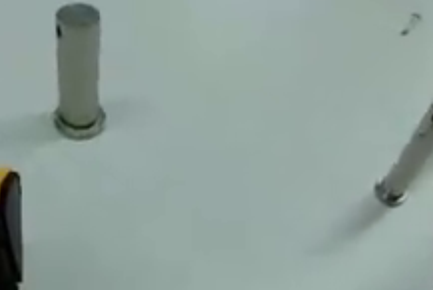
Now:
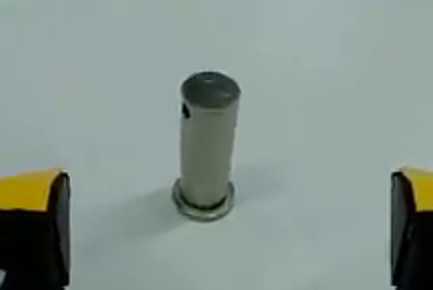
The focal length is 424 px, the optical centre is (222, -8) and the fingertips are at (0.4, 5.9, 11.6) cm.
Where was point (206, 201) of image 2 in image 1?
[79, 121]
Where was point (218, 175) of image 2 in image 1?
[88, 97]
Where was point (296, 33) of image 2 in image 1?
[188, 3]
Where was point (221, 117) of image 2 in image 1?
[87, 37]
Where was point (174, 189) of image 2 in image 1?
[55, 110]
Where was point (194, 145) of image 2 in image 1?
[70, 62]
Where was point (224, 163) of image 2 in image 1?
[93, 86]
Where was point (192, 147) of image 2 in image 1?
[68, 64]
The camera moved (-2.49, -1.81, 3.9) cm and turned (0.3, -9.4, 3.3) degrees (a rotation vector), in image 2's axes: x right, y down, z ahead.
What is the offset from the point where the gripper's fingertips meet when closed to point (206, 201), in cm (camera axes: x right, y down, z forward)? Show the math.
In image 1: (79, 121)
Lens distortion: too large to triangulate
Depth by eye: about 15.6 cm
Right of the camera: about -0.7 cm
Down from the camera: about 8.4 cm
Offset = (right, down, depth) - fingertips = (-0.7, 8.4, 15.6) - (0.4, 5.9, 11.6) = (-1.1, 2.5, 4.0) cm
If I closed now, would that point be between the fingertips? no
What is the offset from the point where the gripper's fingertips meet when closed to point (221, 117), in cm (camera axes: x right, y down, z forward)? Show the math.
In image 1: (87, 37)
Lens distortion: small
Without the rotation = (87, 37) rotated by (-0.3, 9.4, -3.3) degrees = (163, 43)
Parallax in y = 43 - 117 = -74 px
Pixels from centre = 43 - (-8) = 51 px
Depth = (focal length * move down - pixels from centre * move ahead) / parallax = (424 * (-1.81) - 51 * 3.9) / (-74) = (-767.44 - 198.9) / (-74) = -966.34 / (-74) = 13.1 cm
Right of the camera = (x - centre x) * depth / focal length = (221 - 222) * 13.1 / 424 = 0.0 cm
Down from the camera = (y - centre y) * depth / focal length = (117 - (-8)) * 13.1 / 424 = 3.9 cm
Offset = (right, down, depth) - fingertips = (0.0, 3.9, 13.1) - (0.4, 5.9, 11.6) = (-0.4, -2.0, 1.5) cm
If I closed now, would that point be between the fingertips? no
